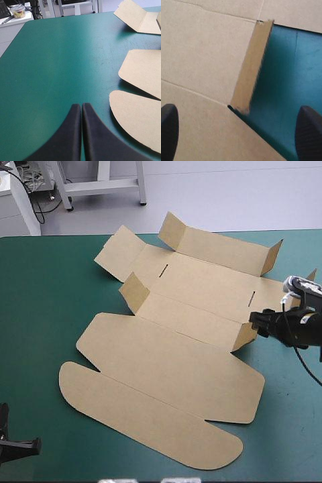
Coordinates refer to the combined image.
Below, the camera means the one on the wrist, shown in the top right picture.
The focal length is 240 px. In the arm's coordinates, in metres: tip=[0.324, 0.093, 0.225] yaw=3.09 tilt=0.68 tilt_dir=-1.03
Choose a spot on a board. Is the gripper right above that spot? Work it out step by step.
Board: at (176, 40)
Where the gripper would land: (290, 114)
Offset right in the image ≈ -0.143 m
Offset up in the image ≈ 0.088 m
Image right, in the arm's axes = (cos(yaw), sin(yaw)) = (cos(3.09), sin(3.09)) = (-0.999, 0.052)
Image up, in the arm's axes = (-sin(yaw), cos(yaw)) = (-0.052, -0.999)
Move = offset right × image right + offset up × image up = -0.143 × (-0.999, 0.052) + 0.088 × (-0.052, -0.999) = (0.138, -0.095) m
Target = tip + move = (0.324, 0.093) + (0.138, -0.095) = (0.462, -0.002) m
Distance to move = √(0.138² + (-0.095)²) = 0.168 m
Lined up (within 0.02 m)? 0.168 ≥ 0.02, so no
